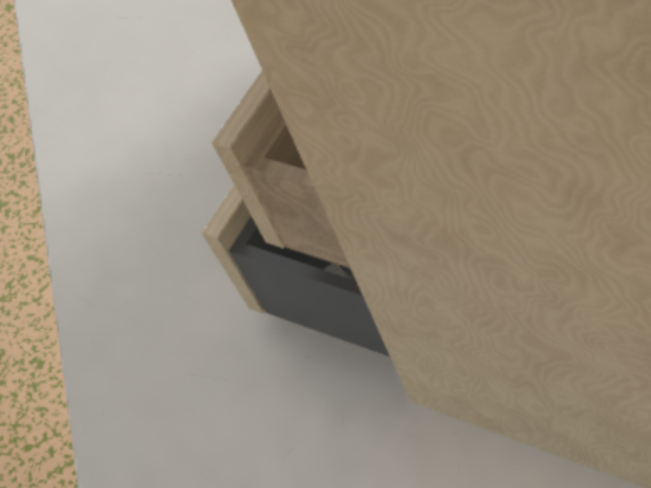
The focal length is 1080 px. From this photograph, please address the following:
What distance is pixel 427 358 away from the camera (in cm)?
61.5

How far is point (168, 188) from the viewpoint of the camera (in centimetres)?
84.5

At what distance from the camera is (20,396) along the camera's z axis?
1563mm

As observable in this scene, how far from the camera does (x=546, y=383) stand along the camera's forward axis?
1.847ft

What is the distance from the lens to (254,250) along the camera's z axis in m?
0.68

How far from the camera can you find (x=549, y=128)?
14.74 inches

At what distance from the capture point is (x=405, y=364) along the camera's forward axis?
2.101 feet

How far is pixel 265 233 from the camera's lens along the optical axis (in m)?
0.62
